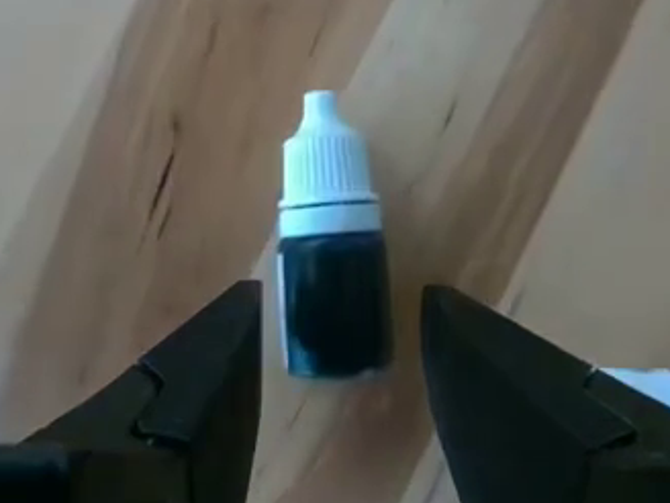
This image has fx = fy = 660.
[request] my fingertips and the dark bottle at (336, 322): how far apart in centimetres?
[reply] ~0.5 cm
